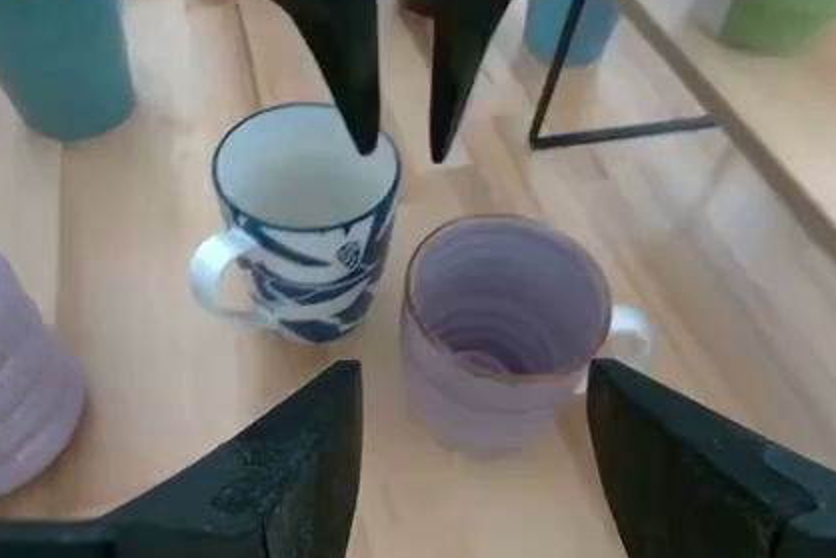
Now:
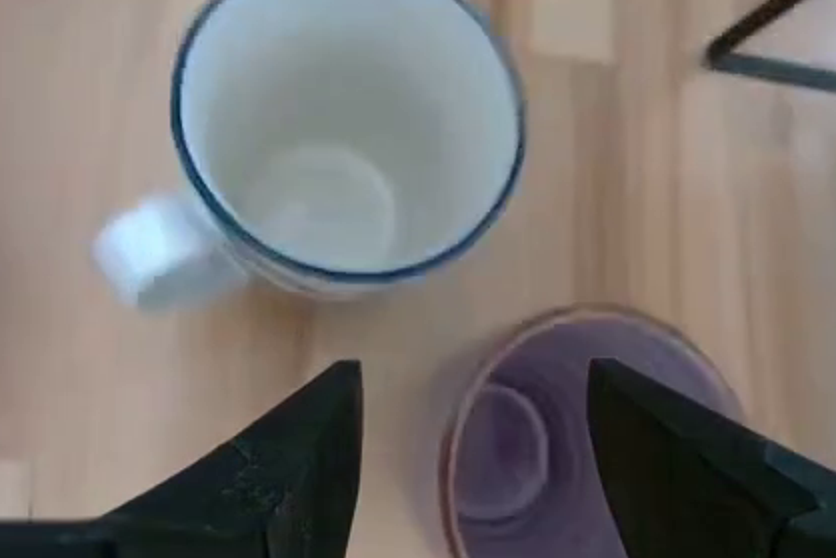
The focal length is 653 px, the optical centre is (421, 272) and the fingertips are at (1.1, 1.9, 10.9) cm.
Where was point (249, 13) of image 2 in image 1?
[245, 140]
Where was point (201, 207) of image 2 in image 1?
[242, 234]
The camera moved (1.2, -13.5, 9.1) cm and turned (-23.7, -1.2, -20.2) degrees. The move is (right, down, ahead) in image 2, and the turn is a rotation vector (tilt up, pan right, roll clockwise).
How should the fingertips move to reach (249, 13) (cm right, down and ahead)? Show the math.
Same point in image 1: (245, 140)
Lens distortion: small
Without the rotation = (245, 140) rotated by (23.7, 1.2, 20.2) degrees = (345, -248)
Parallax in y = -248 - 13 = -261 px
Pixels from centre = -248 - 272 = -520 px
Depth = (focal length * move down - pixels from centre * move ahead) / parallax = (653 * (-13.5) - (-520) * 9.1) / (-261) = (-8815.5 - (-4732)) / (-261) = -4083.5 / (-261) = 15.6 cm
Right of the camera = (x - centre x) * depth / focal length = (249 - 421) * 15.6 / 653 = -4.1 cm
Down from the camera = (y - centre y) * depth / focal length = (13 - 272) * 15.6 / 653 = -6.2 cm
From the fingertips = (right, down, depth) - fingertips = (-4.1, -6.2, 15.6) - (1.1, 1.9, 10.9) = (-5.2, -8.1, 4.7) cm
Between the fingers? no
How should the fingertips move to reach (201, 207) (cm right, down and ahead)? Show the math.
Same point in image 1: (242, 234)
Lens distortion: small
Without the rotation = (242, 234) rotated by (23.7, 1.2, 20.2) degrees = (312, -124)
Parallax in y = -124 - 207 = -331 px
Pixels from centre = -124 - 272 = -396 px
Depth = (focal length * move down - pixels from centre * move ahead) / parallax = (653 * (-13.5) - (-396) * 9.1) / (-331) = (-8815.5 - (-3603.6)) / (-331) = -5211.9 / (-331) = 15.7 cm
Right of the camera = (x - centre x) * depth / focal length = (201 - 421) * 15.7 / 653 = -5.3 cm
Down from the camera = (y - centre y) * depth / focal length = (207 - 272) * 15.7 / 653 = -1.6 cm
From the fingertips = (right, down, depth) - fingertips = (-5.3, -1.6, 15.7) - (1.1, 1.9, 10.9) = (-6.4, -3.5, 4.8) cm
Between the fingers? no
